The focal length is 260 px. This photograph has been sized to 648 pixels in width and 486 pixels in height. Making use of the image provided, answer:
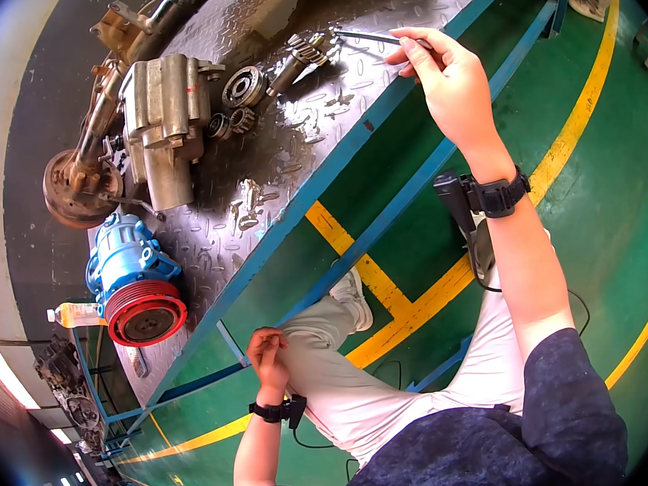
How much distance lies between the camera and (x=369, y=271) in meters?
0.95

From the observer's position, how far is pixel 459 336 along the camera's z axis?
2.629ft

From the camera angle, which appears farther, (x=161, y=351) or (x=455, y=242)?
(x=455, y=242)

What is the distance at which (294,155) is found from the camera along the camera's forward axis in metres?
0.27

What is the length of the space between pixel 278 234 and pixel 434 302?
2.440 feet

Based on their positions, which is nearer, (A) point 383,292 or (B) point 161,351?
(B) point 161,351

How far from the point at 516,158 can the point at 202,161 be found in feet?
3.21

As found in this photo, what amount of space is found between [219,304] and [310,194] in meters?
0.19

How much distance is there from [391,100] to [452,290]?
0.76 meters

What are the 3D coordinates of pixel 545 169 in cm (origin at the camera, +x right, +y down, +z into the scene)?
(82.1, -25.9, 65.5)

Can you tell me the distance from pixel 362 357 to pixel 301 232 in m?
0.58

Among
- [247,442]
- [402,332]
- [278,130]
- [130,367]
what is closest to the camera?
[278,130]

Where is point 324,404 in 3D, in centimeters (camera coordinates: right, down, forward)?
(0.4, 31.4, 43.0)

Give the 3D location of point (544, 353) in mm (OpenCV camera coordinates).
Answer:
(238, 122, 182)

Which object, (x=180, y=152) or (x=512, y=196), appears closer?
(x=512, y=196)

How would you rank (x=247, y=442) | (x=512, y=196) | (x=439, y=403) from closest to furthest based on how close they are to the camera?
(x=512, y=196) → (x=247, y=442) → (x=439, y=403)

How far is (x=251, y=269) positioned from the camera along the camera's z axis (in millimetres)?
308

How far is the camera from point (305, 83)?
0.877 ft

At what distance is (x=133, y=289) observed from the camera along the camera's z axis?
0.841 feet

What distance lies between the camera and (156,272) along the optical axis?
0.31 metres

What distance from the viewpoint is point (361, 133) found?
256 mm

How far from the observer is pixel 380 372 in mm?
903

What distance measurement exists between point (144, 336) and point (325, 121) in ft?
1.24
